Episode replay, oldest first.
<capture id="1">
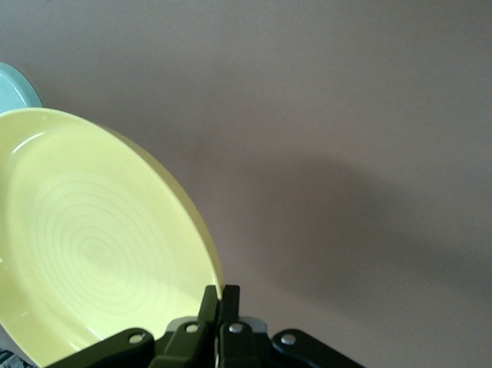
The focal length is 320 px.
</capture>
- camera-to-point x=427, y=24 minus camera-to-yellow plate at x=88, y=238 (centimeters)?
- 10.7 centimetres
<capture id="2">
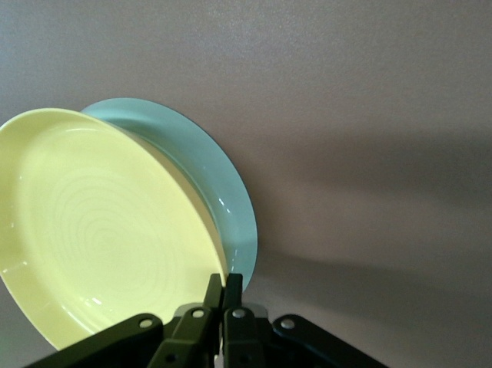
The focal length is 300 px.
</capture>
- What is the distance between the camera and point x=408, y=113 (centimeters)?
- 14.7 centimetres
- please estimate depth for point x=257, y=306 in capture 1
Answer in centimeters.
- 48.7 centimetres
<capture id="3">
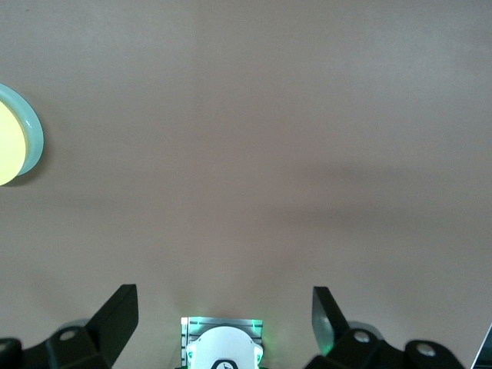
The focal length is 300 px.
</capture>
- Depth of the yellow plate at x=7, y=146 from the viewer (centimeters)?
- 53.3 centimetres
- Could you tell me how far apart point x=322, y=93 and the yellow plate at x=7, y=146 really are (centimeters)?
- 58.3 centimetres
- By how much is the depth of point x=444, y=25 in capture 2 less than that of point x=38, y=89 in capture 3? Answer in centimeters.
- 40.4 centimetres
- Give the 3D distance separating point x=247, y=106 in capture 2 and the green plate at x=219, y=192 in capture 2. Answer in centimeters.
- 5.7 centimetres
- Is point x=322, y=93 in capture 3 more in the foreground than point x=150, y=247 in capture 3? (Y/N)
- Y
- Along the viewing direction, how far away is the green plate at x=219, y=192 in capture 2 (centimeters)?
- 19.0 centimetres
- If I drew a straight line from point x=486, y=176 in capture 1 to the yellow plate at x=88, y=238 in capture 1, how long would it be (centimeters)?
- 36.6 centimetres
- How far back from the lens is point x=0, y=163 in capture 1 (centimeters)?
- 19.2 centimetres
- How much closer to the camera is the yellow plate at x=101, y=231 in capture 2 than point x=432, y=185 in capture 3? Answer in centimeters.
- 41.8 centimetres
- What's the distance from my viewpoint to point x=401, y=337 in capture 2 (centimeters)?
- 18.6 centimetres
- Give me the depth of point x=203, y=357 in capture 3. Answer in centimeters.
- 65.0 centimetres
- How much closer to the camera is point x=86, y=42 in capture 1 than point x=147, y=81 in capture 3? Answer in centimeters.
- 7.7 centimetres
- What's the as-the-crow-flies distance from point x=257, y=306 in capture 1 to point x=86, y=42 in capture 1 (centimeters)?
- 46.5 centimetres
